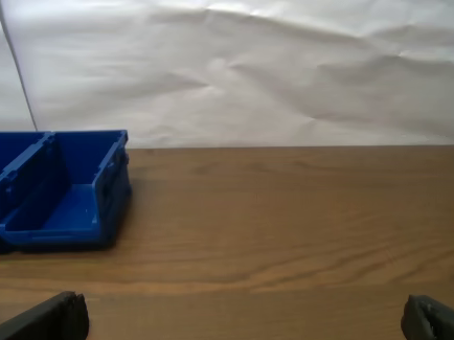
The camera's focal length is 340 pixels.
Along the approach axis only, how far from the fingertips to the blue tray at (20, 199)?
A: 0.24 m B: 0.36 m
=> A: 0.24 m
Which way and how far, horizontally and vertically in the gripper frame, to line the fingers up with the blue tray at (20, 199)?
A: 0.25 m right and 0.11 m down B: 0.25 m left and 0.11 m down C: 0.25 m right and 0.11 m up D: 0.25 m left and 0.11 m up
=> B: 0.25 m left and 0.11 m down
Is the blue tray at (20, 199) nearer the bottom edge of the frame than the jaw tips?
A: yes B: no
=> B: no
